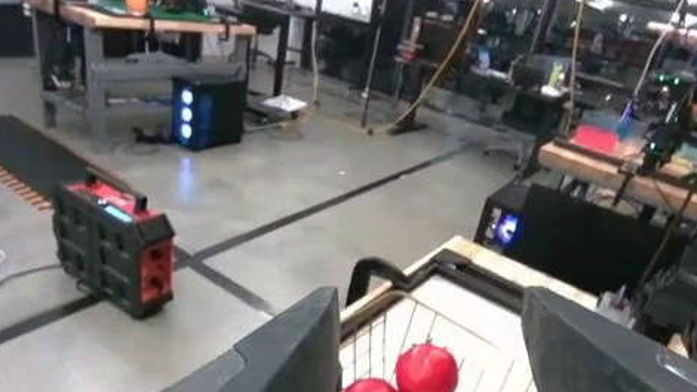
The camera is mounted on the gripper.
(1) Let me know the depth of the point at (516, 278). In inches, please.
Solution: Roughly 35.5 inches from the viewpoint.
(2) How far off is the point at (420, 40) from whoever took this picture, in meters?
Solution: Roughly 4.868 meters from the viewpoint.
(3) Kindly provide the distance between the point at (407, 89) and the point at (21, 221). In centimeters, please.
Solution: I'd say 402.8 centimeters.
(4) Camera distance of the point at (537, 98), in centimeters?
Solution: 473.3 centimeters or so.
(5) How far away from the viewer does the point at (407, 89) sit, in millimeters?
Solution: Estimated at 5457 millimeters.
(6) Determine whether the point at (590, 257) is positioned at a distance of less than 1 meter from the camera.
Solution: No.
